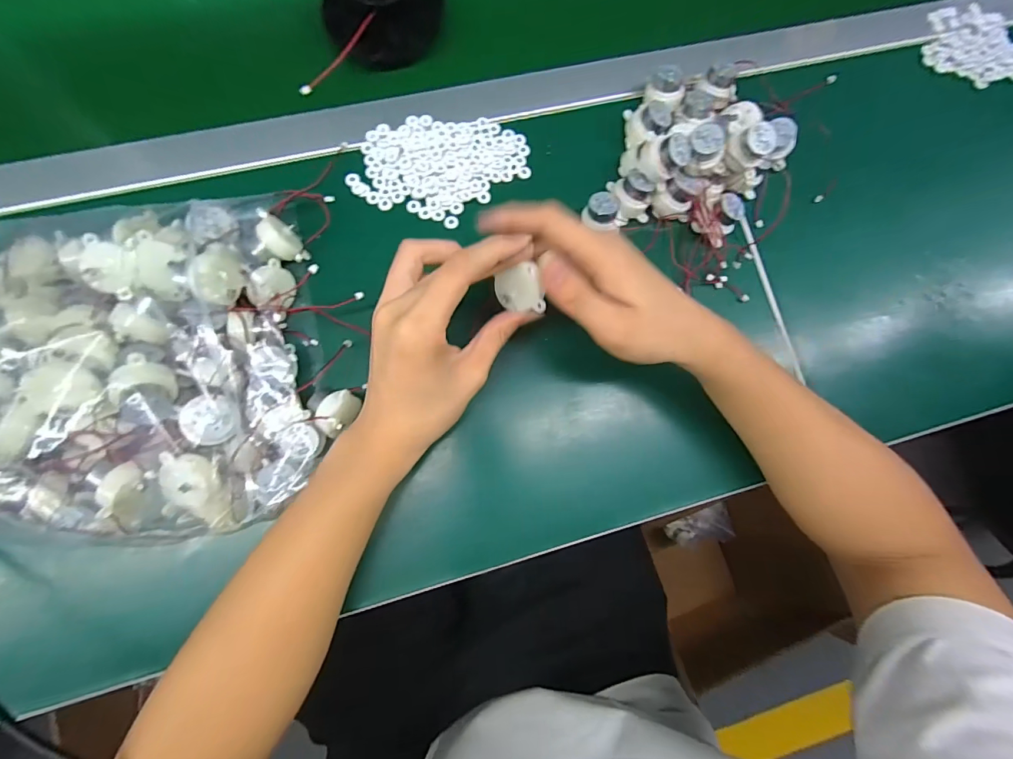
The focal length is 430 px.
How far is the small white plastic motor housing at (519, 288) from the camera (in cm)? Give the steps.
Edge pixels: (520, 262), (520, 313)
Actual size: about 3.3 cm
Size in pixels = 313 - 262 = 51 px
Depth = focal length * actual size / size in pixels = 430 * 3.3 / 51 = 27.8 cm
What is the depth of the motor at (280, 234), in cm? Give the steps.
Edge pixels: (255, 226), (307, 256)
Actual size: about 4.4 cm
Size in pixels = sqrt((307 - 255)^2 + (256 - 226)^2) = 60 px
Depth = focal length * actual size / size in pixels = 430 * 4.4 / 60 = 31.5 cm
